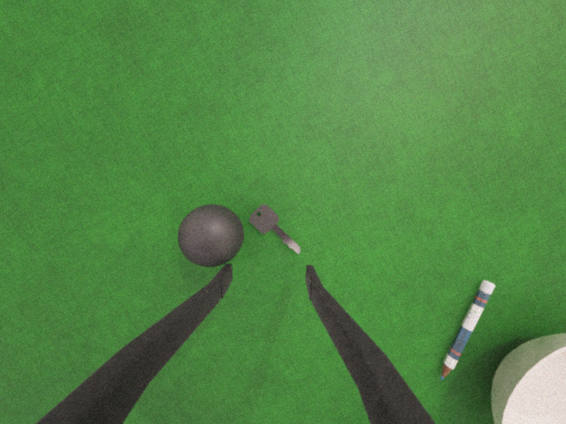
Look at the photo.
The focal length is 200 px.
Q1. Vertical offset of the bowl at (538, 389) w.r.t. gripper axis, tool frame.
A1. 4.9 in down

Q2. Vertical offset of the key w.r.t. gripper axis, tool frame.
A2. 1.3 in up

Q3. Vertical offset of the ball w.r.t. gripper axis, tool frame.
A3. 1.3 in up

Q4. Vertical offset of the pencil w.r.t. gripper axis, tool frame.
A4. 2.4 in down

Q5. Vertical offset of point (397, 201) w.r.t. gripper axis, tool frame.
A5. 2.0 in up

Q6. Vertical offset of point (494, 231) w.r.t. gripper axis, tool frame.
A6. 1.0 in up

